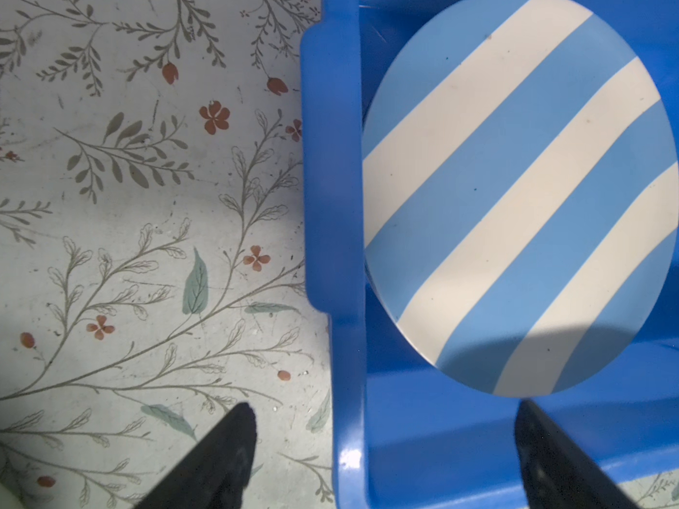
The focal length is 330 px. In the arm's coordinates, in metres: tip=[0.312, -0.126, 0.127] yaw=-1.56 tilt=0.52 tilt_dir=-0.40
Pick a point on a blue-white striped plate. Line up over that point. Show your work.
Blue-white striped plate: pixel (522, 171)
Where the gripper would land: (365, 388)
Error right in the picture ~ 0.097 m
Error up in the picture ~ 0.084 m
Picture right, in the arm's axes = (cos(yaw), sin(yaw)) = (cos(-1.56), sin(-1.56)) = (0.011, -1.000)
Picture up, in the arm's axes = (-sin(yaw), cos(yaw)) = (1.000, 0.011)
Move = error right * picture right + error up * picture up = 0.097 * (0.011, -1.000) + 0.084 * (1.000, 0.011) = (0.085, -0.096) m
Target = tip + move = (0.312, -0.126) + (0.085, -0.096) = (0.397, -0.222) m
Distance to move = sqrt(0.085**2 + (-0.096)**2) = 0.128 m
Lined up to begin with (within 0.02 m)? 0.128 >= 0.02, so no
